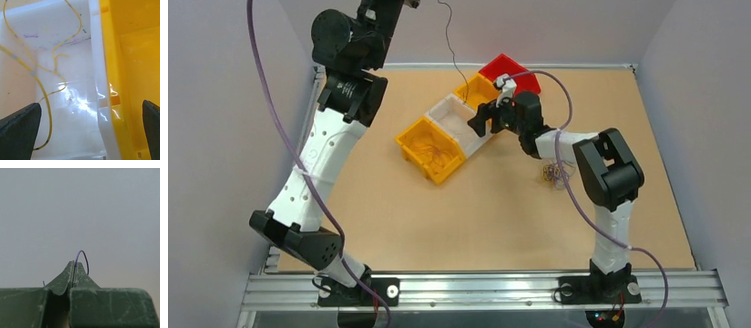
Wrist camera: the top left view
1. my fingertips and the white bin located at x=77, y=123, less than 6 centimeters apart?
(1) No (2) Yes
(1)
